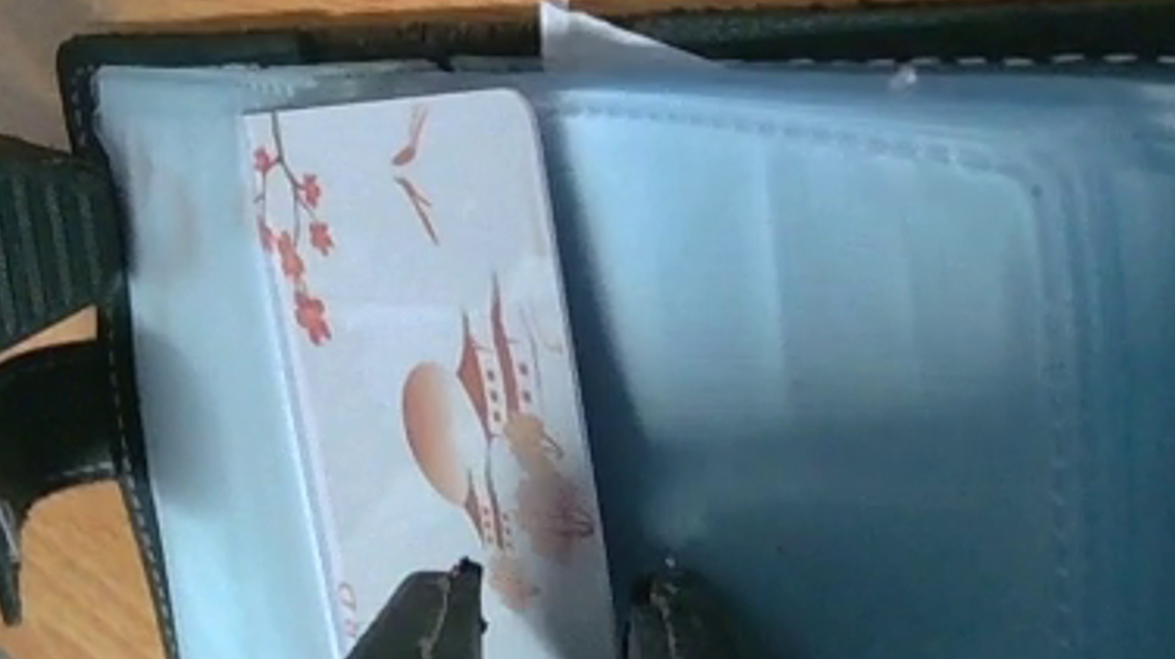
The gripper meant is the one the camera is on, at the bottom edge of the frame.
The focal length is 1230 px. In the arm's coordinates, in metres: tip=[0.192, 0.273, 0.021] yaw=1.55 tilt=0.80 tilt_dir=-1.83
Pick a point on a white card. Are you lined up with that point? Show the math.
White card: at (407, 370)
Spot straight below the gripper: (569, 626)
Offset right in the image: about -0.020 m
Offset up in the image: about 0.016 m
Image right, in the arm's axes = (cos(yaw), sin(yaw)) = (cos(1.55), sin(1.55)) = (0.021, 1.000)
Image up, in the arm's axes = (-sin(yaw), cos(yaw)) = (-1.000, 0.021)
Move = offset right * image right + offset up * image up = -0.020 * (0.021, 1.000) + 0.016 * (-1.000, 0.021) = (-0.016, -0.020) m
Target = tip + move = (0.192, 0.273) + (-0.016, -0.020) = (0.176, 0.253) m
Distance to move = sqrt((-0.016)^2 + (-0.020)^2) = 0.026 m
Lined up (within 0.02 m)? 0.026 >= 0.02, so no
